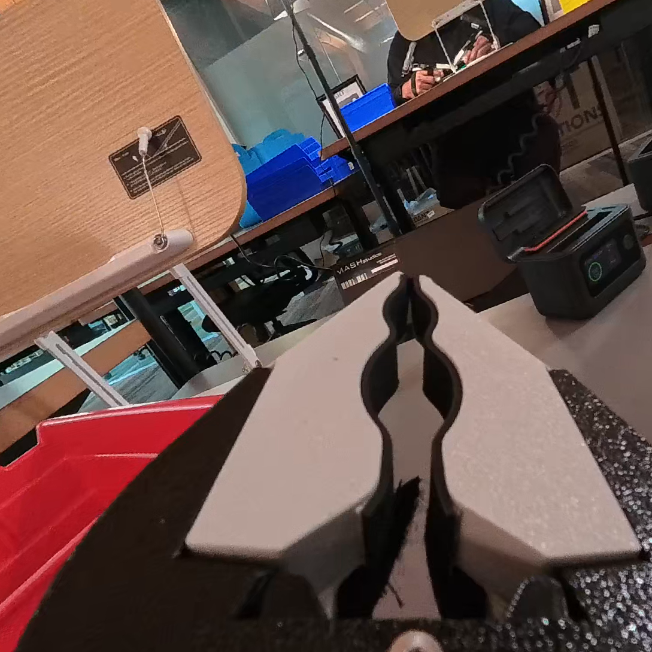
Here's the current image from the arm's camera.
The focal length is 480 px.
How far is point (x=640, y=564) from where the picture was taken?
~56 mm

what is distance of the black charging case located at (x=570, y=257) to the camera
~272 mm

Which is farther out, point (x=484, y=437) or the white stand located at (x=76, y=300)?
the white stand located at (x=76, y=300)

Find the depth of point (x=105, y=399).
~518 mm

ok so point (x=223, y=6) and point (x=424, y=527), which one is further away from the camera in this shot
point (x=223, y=6)

